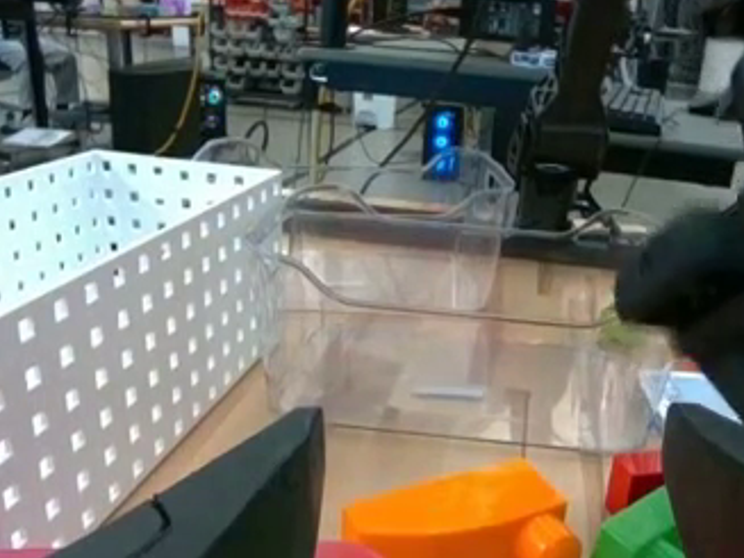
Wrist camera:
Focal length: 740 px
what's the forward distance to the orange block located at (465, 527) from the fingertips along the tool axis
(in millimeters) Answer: 167
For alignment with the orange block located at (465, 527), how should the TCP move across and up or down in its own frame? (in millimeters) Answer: 3 to the right / 141 down
